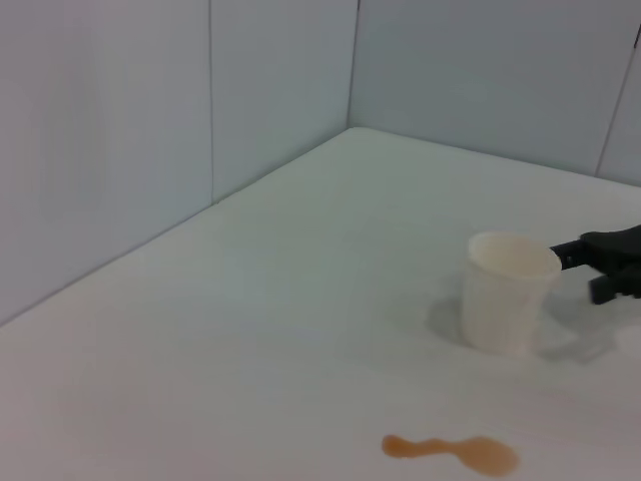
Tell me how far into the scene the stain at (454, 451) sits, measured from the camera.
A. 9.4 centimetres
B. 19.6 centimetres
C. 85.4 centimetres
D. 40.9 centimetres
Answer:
D
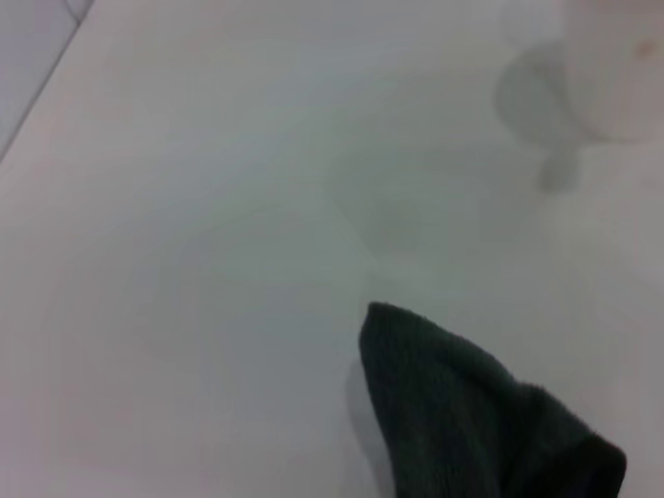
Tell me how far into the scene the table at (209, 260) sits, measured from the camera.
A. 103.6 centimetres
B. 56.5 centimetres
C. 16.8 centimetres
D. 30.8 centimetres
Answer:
D
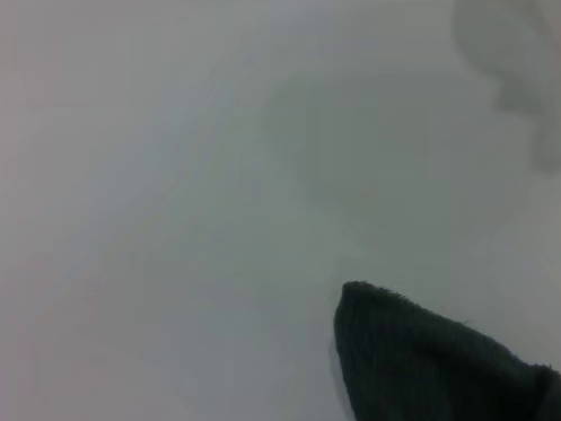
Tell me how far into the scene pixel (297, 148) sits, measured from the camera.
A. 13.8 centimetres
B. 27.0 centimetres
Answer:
B
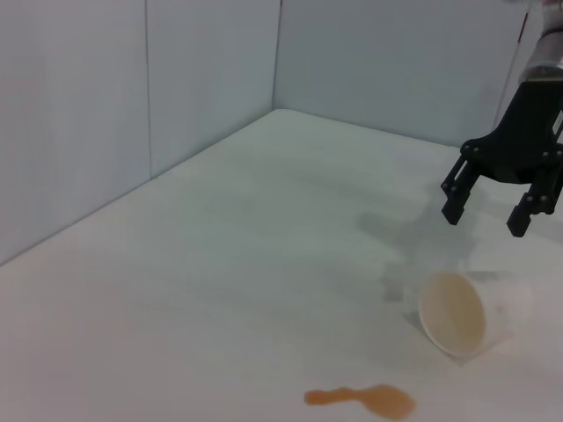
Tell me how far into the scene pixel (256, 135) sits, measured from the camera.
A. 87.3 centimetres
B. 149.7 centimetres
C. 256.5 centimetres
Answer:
A
